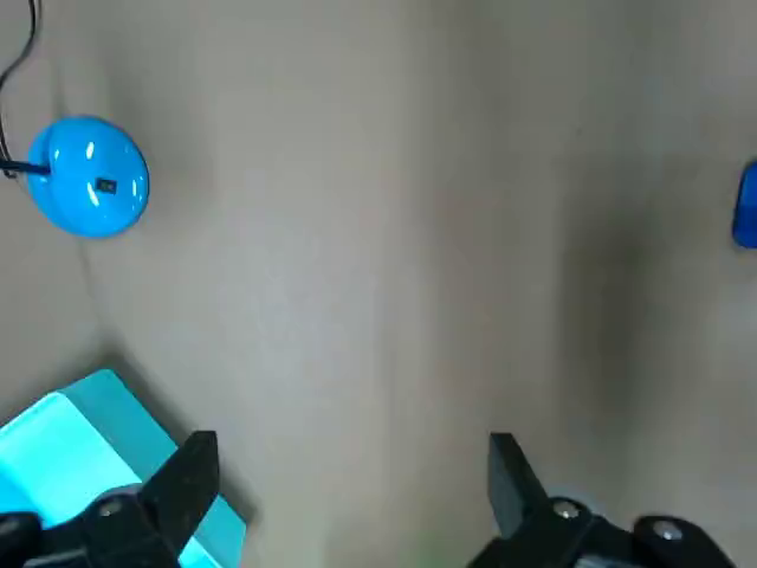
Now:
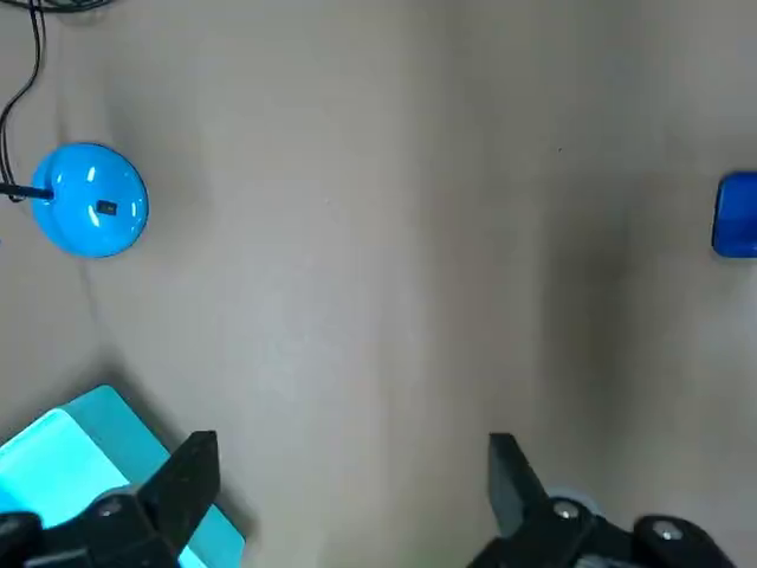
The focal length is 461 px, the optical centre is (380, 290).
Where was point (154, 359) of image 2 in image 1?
[155, 342]
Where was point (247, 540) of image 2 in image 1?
[249, 525]
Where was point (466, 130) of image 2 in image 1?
[481, 111]
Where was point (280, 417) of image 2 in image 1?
[284, 403]
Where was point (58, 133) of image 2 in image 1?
[56, 106]
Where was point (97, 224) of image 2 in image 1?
[96, 202]
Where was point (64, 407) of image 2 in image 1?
[63, 390]
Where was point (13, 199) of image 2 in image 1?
[9, 175]
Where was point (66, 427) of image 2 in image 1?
[65, 410]
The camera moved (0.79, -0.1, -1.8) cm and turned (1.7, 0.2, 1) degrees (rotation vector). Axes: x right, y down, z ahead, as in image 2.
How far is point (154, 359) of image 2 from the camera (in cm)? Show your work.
In image 1: (155, 342)
Lens distortion: small
Corrected for the turn = (155, 342) rotated by (-1.7, -0.2, -1) degrees = (153, 360)
Parallax in x = 153 − 154 = -1 px, too small to triangulate
Estimated depth ≈ 61.4 cm
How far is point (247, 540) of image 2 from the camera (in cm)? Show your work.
In image 1: (249, 525)
Lens distortion: small
Corrected for the turn = (249, 525) rotated by (-1.7, -0.2, -1) degrees = (249, 545)
Parallax in y = 545 − 540 = 5 px, too small to triangulate
Estimated depth ≈ 66.4 cm
